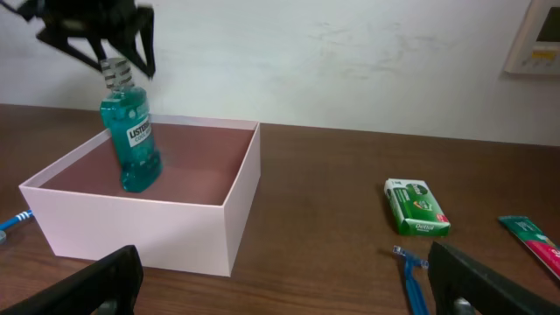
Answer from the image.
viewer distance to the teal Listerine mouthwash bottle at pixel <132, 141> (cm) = 35.8
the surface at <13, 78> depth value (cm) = 67.3
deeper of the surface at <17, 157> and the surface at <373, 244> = surface at <17, 157>
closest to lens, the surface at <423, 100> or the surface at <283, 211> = surface at <283, 211>
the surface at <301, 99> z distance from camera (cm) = 60.3
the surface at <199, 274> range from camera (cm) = 28.9
